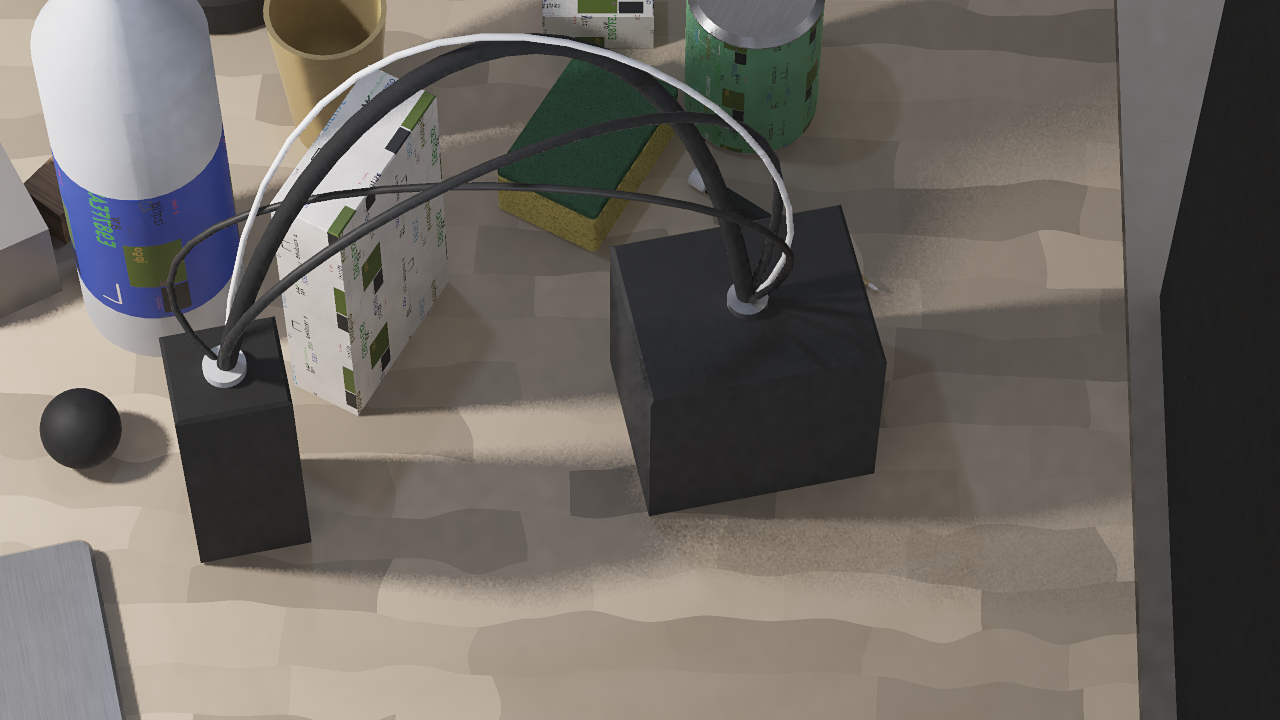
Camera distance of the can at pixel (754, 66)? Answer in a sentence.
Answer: I'd estimate 2.17 m.
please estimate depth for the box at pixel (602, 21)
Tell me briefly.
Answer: Looks like 2.26 m.
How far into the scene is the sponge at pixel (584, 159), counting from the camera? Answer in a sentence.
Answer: The sponge at pixel (584, 159) sits about 2.20 m away.
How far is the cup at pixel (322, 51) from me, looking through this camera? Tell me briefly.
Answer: 2.24 m, roughly.
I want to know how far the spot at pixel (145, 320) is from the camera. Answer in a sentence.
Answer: The camera is 2.15 m from the spot at pixel (145, 320).
